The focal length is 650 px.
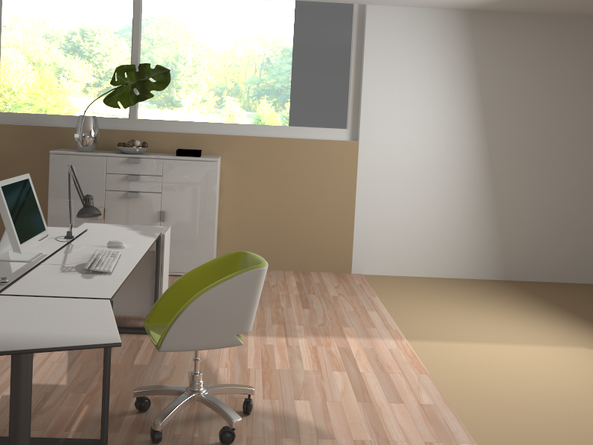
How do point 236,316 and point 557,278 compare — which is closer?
point 236,316

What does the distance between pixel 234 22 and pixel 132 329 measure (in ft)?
10.4

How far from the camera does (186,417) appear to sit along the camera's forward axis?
11.2ft

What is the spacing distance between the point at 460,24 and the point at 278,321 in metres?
3.39

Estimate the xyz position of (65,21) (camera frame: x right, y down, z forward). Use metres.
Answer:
(-2.23, -1.92, 6.08)

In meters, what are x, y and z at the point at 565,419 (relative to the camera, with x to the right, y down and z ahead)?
(1.42, 1.03, 3.66)

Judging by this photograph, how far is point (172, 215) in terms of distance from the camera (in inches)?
235

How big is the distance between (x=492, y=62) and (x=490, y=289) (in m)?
2.18

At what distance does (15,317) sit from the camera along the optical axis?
2588 millimetres

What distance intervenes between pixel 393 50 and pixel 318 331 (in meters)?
2.92

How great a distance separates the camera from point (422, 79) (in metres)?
6.29

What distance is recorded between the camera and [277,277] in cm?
625

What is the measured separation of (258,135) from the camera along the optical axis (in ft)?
20.9

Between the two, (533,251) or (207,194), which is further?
(533,251)

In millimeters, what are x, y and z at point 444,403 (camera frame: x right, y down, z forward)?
(808, 980, 3748)

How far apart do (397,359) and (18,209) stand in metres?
2.49

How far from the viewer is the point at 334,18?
20.5 ft

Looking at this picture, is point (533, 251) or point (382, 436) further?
point (533, 251)

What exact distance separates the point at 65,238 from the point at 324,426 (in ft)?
6.36

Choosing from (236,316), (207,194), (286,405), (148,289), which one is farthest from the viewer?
(207,194)

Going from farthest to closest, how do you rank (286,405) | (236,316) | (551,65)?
(551,65), (286,405), (236,316)

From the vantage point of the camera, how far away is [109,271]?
3.30 metres

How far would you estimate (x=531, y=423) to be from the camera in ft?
11.7
